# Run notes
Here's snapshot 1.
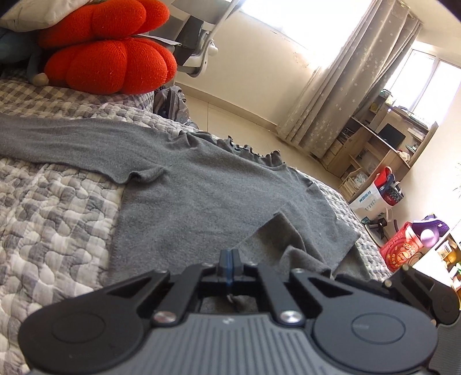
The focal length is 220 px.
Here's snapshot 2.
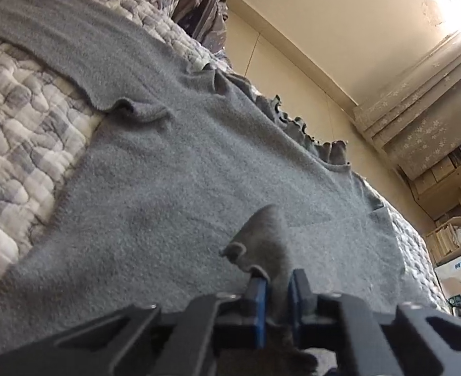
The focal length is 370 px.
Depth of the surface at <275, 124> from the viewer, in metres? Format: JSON {"estimate_m": 0.386}
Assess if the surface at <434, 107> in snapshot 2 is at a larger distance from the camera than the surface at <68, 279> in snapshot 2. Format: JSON {"estimate": true}
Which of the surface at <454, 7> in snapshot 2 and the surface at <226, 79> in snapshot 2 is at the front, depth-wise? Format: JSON {"estimate": "surface at <226, 79> in snapshot 2"}
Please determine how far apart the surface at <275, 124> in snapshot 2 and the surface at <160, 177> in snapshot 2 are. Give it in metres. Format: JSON {"estimate_m": 0.181}
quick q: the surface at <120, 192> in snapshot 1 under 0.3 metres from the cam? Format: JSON {"estimate": true}
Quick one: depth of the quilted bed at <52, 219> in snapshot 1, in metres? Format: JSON {"estimate_m": 0.139}
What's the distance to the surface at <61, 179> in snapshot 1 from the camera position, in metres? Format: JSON {"estimate_m": 0.173}
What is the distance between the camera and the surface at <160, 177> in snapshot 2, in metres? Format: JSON {"estimate_m": 0.243}
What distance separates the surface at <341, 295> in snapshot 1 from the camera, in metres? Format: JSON {"estimate_m": 0.071}
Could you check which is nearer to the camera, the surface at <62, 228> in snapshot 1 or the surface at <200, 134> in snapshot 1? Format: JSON {"estimate": "surface at <62, 228> in snapshot 1"}
